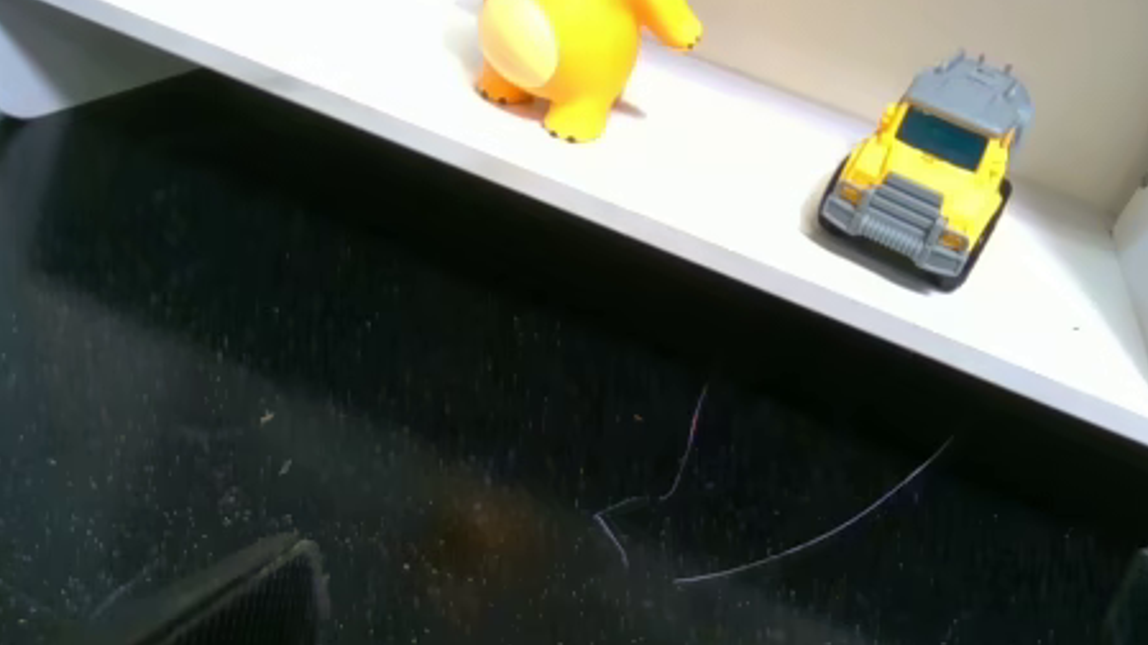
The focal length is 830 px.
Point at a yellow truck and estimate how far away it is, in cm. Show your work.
Pixel: (919, 190)
Edge pixels: (878, 130), (1009, 195)
Span in pixels = √((1009 − 878)² + (195 − 130)²) = 146 px
Real span ≈ 5.4 cm
Depth = focal length × real span / span in pixels = 830 × 5.4 / 146 = 30.7 cm
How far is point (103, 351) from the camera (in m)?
0.310
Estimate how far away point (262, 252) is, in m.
0.381
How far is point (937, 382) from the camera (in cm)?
43.7
